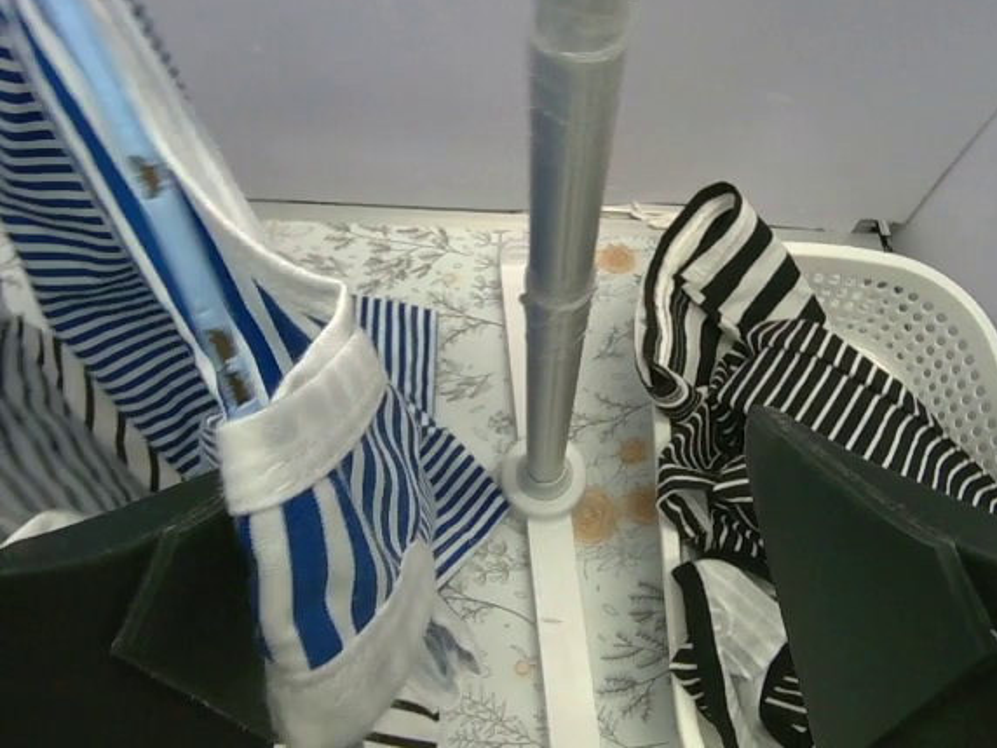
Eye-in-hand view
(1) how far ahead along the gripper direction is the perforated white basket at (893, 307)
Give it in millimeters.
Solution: The perforated white basket at (893, 307): 258 millimeters.
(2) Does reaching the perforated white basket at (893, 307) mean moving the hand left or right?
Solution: That's right.
